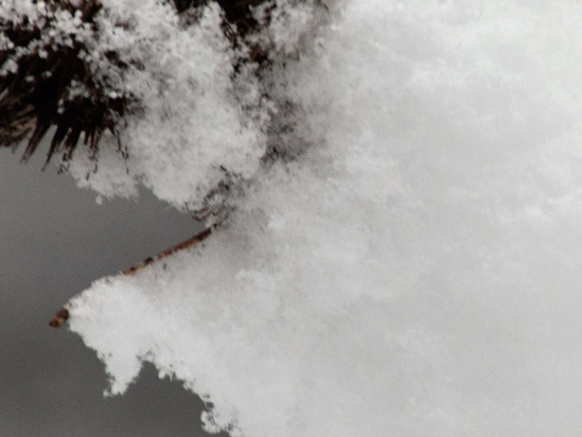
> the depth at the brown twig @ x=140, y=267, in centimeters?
15.0 centimeters
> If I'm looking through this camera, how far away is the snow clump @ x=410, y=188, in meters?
0.142 meters
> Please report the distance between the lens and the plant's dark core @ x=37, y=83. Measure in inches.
5.1 inches
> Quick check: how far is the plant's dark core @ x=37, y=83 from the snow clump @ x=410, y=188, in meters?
0.039 meters
